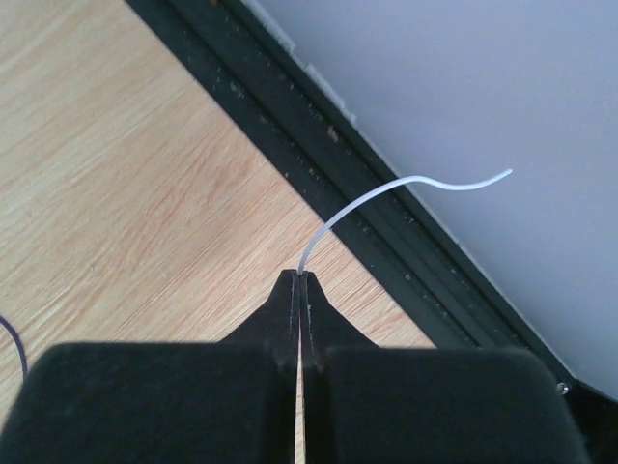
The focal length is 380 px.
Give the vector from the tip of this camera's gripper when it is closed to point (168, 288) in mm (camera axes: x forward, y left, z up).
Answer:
(74, 72, -16)

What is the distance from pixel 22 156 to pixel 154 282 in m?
0.102

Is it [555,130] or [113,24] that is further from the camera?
[113,24]

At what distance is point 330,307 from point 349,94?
198mm

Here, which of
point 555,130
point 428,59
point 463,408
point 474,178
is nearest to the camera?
point 463,408

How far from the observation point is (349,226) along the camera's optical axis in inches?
10.04

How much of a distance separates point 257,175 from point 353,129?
0.098 meters

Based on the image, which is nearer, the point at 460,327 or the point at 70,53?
the point at 70,53

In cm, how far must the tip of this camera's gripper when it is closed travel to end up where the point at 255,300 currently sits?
8.7

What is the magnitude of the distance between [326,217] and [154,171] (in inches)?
4.26

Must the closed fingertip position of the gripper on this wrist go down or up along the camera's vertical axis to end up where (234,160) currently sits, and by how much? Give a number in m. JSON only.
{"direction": "up", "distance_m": 0.061}

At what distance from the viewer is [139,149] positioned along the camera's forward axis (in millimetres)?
223

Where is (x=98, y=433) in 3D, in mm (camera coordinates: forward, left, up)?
(28, 15, -15)

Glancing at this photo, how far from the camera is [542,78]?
13.6 centimetres

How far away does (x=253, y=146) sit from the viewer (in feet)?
0.763

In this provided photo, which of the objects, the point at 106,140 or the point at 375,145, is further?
the point at 375,145

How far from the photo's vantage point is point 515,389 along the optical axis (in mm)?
30

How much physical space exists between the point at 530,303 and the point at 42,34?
0.367 meters

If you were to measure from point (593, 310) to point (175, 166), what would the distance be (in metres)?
0.267

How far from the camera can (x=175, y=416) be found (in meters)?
0.029

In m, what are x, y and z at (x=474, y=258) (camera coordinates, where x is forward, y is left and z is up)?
(0.295, -0.139, -0.022)

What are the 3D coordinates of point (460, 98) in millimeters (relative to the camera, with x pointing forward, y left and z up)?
(178, -77, 64)

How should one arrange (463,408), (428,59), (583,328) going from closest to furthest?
(463,408), (428,59), (583,328)

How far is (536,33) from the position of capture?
0.412ft

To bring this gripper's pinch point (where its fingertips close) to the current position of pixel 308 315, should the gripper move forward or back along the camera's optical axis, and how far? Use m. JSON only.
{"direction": "back", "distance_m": 0.054}

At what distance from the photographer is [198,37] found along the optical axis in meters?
0.247

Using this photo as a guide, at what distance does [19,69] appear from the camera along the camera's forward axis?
0.216 m
